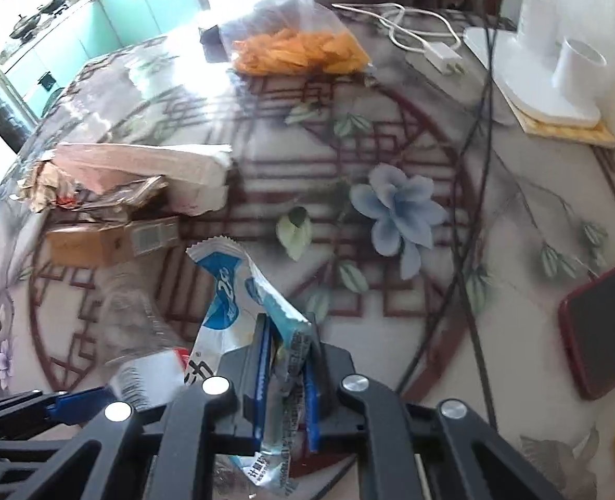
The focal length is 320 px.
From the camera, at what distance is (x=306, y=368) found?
94mm

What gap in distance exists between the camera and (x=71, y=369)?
0.194 meters

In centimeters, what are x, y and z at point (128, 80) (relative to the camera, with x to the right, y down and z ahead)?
(-28.2, -27.1, 40.1)

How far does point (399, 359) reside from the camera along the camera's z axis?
0.180 metres

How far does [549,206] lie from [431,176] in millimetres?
112

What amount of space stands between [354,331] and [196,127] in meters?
0.256

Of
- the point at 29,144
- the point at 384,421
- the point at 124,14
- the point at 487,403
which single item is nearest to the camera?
the point at 384,421

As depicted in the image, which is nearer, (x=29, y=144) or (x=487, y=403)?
(x=487, y=403)

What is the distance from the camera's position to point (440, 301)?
0.194 metres

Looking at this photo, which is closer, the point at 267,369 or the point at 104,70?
the point at 267,369

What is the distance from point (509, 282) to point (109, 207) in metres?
0.287

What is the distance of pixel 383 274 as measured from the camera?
20.7 cm

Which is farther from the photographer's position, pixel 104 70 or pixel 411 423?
pixel 104 70

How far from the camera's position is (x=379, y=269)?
20.9cm

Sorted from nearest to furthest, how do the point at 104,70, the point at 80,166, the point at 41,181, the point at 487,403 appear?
the point at 487,403, the point at 80,166, the point at 41,181, the point at 104,70

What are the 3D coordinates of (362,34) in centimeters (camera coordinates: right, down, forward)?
(8.2, -29.7, 36.7)

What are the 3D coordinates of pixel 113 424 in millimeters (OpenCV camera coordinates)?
(-46, 43, 59)

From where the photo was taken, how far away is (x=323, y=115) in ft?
0.943

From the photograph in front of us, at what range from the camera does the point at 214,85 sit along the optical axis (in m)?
0.343

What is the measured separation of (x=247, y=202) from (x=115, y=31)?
2951 millimetres

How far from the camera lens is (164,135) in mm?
308

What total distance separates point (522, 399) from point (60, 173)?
1.393 ft

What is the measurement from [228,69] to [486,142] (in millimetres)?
317
